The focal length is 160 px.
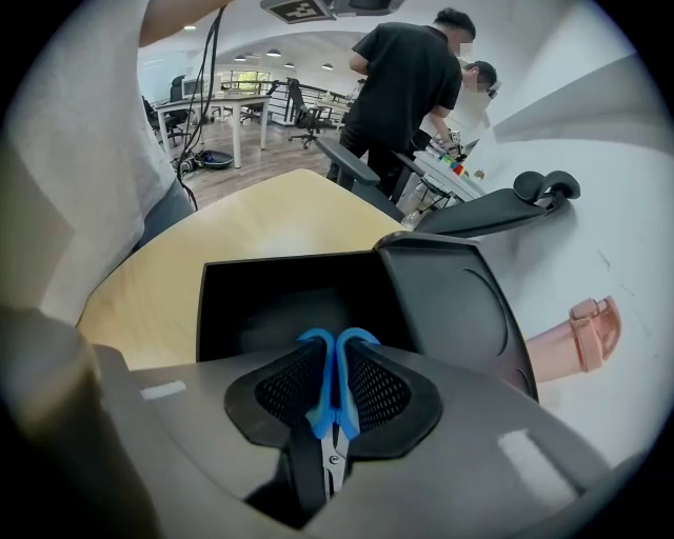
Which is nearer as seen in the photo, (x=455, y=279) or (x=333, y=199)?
(x=455, y=279)

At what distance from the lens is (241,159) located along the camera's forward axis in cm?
164.7

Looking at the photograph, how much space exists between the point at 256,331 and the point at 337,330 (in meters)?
0.07

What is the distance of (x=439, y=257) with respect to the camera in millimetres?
127

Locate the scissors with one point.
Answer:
[328,404]

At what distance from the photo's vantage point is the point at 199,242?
0.15 metres

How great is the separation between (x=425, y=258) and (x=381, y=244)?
0.138 ft

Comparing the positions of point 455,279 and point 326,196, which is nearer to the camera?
point 455,279

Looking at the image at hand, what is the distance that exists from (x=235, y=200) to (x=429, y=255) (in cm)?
24.8

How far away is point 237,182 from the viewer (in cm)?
137.9

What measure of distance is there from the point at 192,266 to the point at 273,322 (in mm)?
105

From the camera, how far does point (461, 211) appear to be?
1.599 ft

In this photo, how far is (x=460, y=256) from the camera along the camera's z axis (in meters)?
0.14

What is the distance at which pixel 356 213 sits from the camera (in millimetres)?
244

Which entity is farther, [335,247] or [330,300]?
[335,247]

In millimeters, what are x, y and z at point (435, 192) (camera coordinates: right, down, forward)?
(1181, -865, 1648)

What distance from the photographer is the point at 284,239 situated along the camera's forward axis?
18.2cm

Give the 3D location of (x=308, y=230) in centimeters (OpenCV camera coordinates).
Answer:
(-3.7, -4.3, 19.9)

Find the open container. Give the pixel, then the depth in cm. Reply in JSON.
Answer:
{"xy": [263, 305], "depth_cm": 13.8}
